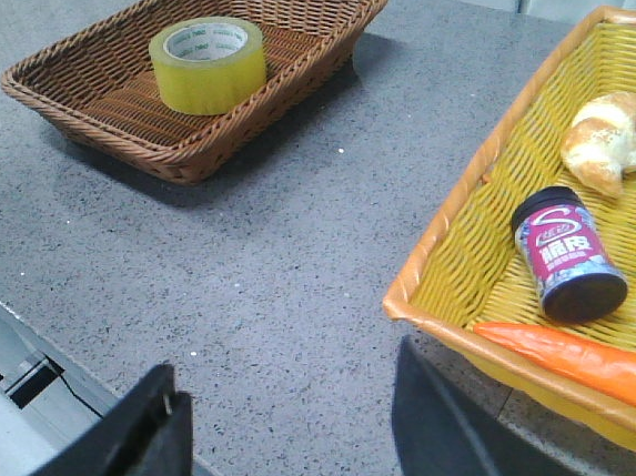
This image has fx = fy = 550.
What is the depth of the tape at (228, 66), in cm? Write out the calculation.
Actual size ≈ 10.4 cm
Edges: (155, 72), (263, 59)
Size in the image = √((263 - 155)² + (72 - 59)²) = 109 px
Distance = focal length × actual size / size in the image = 550 × 10.4 / 109 = 52.5 cm
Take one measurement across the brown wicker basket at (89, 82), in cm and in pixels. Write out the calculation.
Actual size ≈ 28.5 cm
Edges: (3, 90), (312, 90)
Size in the image = 312 - 3 = 309 px
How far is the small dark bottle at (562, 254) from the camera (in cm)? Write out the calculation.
Actual size ≈ 8.7 cm
Edges: (531, 195), (595, 317)
Size in the image = √((595 - 531)² + (317 - 195)²) = 138 px
Distance = focal length × actual size / size in the image = 550 × 8.7 / 138 = 34.7 cm
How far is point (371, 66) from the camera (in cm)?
60.3
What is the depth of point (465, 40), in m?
0.625
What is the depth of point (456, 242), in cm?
34.3
